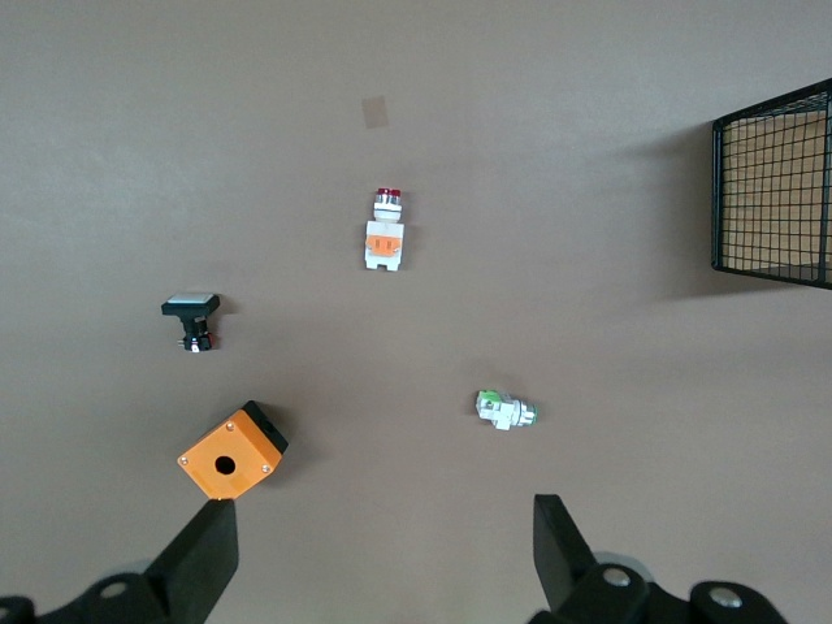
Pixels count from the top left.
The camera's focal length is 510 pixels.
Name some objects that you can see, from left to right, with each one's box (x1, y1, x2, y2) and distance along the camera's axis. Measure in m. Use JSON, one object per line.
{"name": "black plastic part", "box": [161, 294, 220, 352], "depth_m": 0.529}
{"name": "orange block", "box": [178, 402, 287, 499], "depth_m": 0.523}
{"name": "black plastic part", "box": [242, 400, 289, 454], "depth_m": 0.570}
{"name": "white and orange device", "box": [365, 188, 404, 272], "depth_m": 0.515}
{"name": "orange block", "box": [367, 235, 402, 257], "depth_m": 0.516}
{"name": "white and green fitting", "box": [476, 390, 538, 430], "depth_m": 0.539}
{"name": "black wire basket", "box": [712, 79, 832, 289], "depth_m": 0.517}

